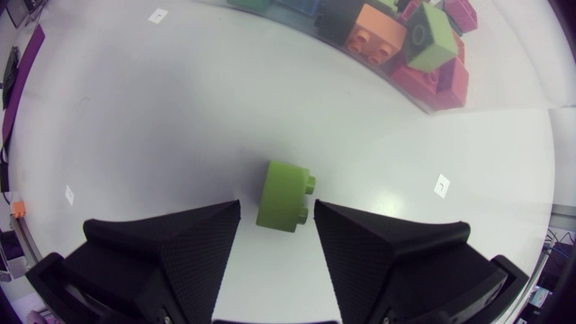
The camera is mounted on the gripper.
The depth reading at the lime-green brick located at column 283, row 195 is 9.4 cm.
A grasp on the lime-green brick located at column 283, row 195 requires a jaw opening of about 2.1 cm.
